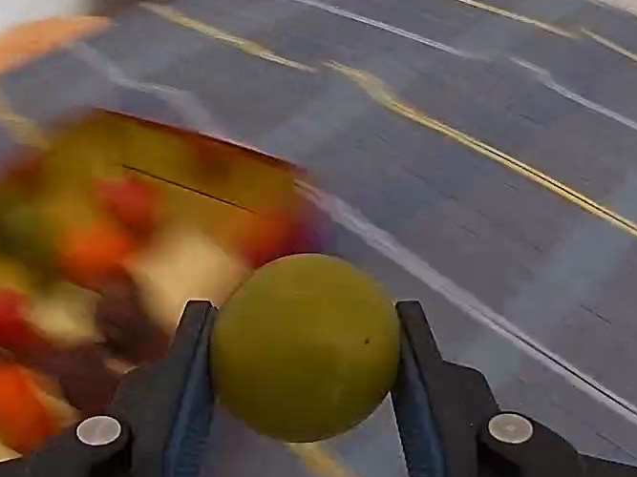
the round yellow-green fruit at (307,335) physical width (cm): 3.3
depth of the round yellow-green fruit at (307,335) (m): 0.096
